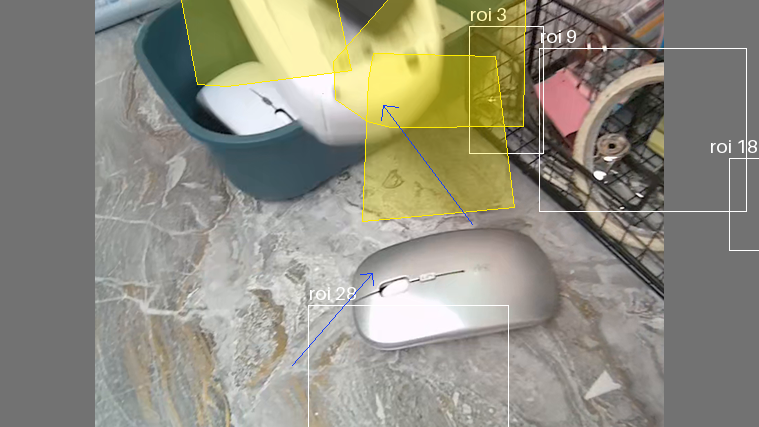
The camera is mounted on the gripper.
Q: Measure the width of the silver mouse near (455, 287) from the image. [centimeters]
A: 5.7
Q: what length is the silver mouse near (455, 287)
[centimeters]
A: 11.1
